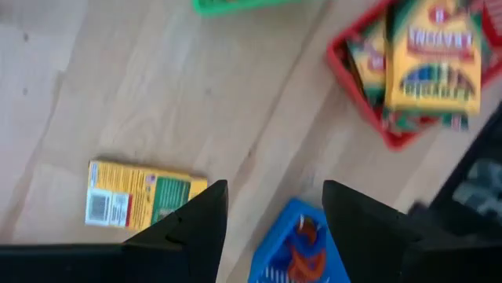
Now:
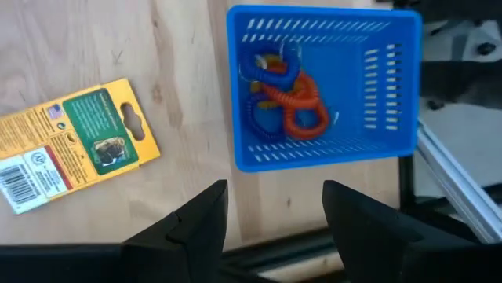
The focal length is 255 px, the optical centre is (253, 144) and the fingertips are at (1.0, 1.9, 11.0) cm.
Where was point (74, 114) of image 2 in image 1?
[161, 186]
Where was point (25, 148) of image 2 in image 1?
[117, 190]
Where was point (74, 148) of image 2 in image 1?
[146, 205]
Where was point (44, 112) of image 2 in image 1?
[143, 175]
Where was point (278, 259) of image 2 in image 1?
out of view
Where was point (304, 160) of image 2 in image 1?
out of view
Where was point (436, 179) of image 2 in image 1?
out of view
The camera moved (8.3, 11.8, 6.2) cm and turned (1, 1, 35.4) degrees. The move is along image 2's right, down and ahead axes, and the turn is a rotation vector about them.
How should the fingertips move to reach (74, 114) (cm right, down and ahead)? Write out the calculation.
In image 1: (161, 186)
Lens distortion: small
Without the rotation = (161, 186) rotated by (-1, -1, -35.4) degrees = (199, 238)
Disparity in x = 199 - 74 = 125 px
Pixels from centre = 199 - 253 = -54 px
Depth = (focal length * move right - pixels from centre * move ahead) / disparity = (255 * 8.3 - (-54) * 6.2) / 125 = (2116.5 - (-334.8)) / 125 = 2451.3 / 125 = 19.6 cm
Right of the camera ≈ -13.9 cm
Down from the camera ≈ -2.3 cm
Offset = (right, down, depth) - fingertips = (-13.9, -2.3, 19.6) - (1.0, 1.9, 11.0) = (-14.9, -4.2, 8.6) cm
Between the fingers? no
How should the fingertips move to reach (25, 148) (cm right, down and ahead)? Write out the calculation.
In image 1: (117, 190)
Lens distortion: small
Without the rotation = (117, 190) rotated by (-1, -1, -35.4) degrees = (165, 267)
Disparity in x = 165 - 25 = 140 px
Pixels from centre = 165 - 253 = -88 px
Depth = (focal length * move right - pixels from centre * move ahead) / disparity = (255 * 8.3 - (-88) * 6.2) / 140 = (2116.5 - (-545.6)) / 140 = 2662.1 / 140 = 19.0 cm
Right of the camera ≈ -17.2 cm
Down from the camera ≈ 0.4 cm
Offset = (right, down, depth) - fingertips = (-17.2, 0.4, 19.0) - (1.0, 1.9, 11.0) = (-18.2, -1.5, 8.0) cm
Between the fingers? no
